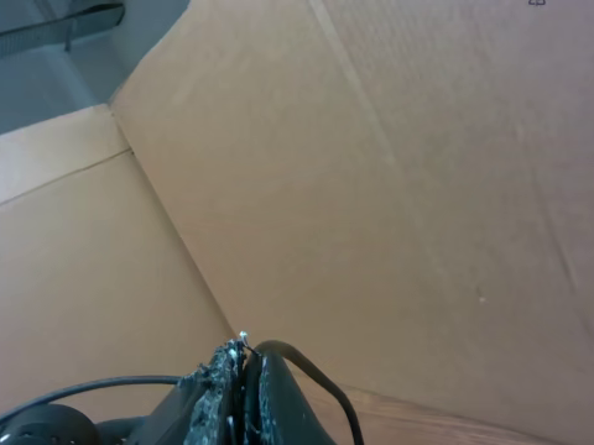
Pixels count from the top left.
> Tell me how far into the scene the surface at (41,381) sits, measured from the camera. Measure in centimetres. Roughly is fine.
87 cm
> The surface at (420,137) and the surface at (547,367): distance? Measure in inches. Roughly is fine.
12 in
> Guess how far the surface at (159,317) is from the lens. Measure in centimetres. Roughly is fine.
108 cm
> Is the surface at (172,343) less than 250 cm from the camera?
yep
